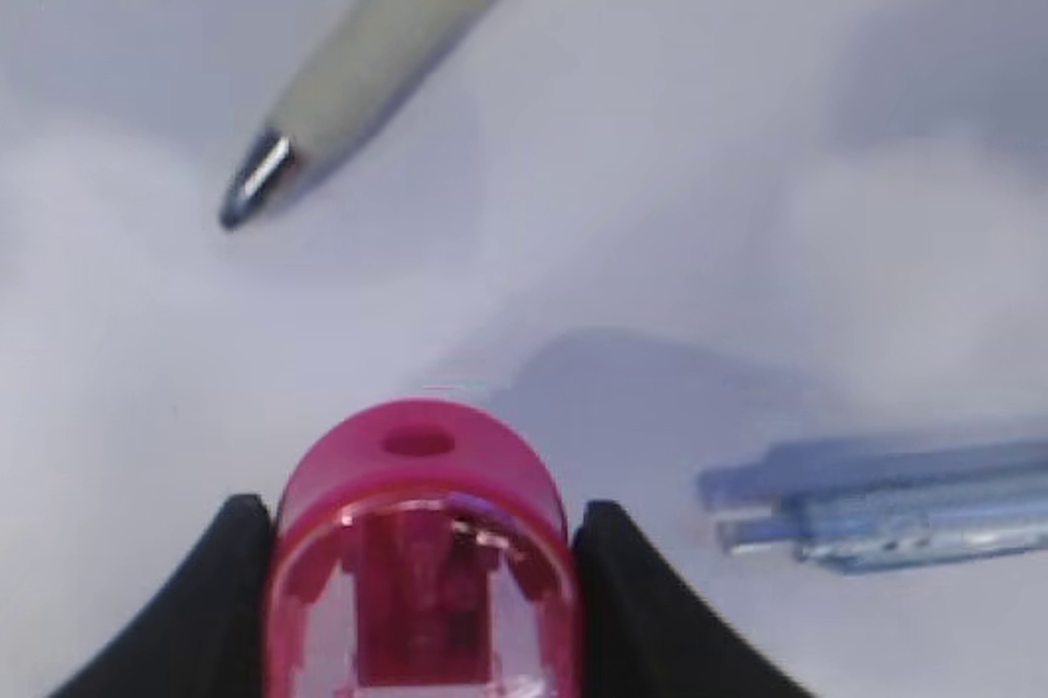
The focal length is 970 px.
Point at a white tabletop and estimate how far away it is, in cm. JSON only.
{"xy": [28, 380], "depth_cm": 15.7}
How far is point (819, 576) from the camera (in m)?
0.168
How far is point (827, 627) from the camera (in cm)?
17.3
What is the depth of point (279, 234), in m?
0.145
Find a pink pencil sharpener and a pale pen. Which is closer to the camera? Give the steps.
Pink pencil sharpener: at (420, 574), depth ≈ 10.0 cm
Pale pen: at (384, 30), depth ≈ 12.5 cm
Depths: 10.0 < 12.5
Closer: pink pencil sharpener
